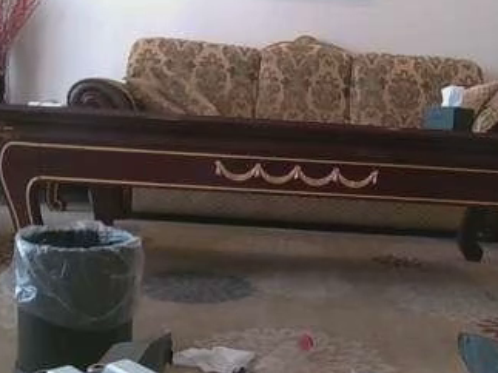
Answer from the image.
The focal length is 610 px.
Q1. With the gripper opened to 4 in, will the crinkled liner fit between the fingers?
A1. no

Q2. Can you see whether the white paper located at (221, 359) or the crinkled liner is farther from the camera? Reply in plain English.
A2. Of the two, the white paper located at (221, 359) and the crinkled liner, the farther is the white paper.

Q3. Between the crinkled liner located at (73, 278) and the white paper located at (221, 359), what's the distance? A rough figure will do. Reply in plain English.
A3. distance from the crinkled liner located at (73, 278) to the white paper located at (221, 359) is roughly 14 in

